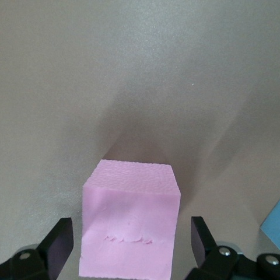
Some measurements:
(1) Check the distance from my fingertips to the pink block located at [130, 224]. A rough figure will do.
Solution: 1 in.
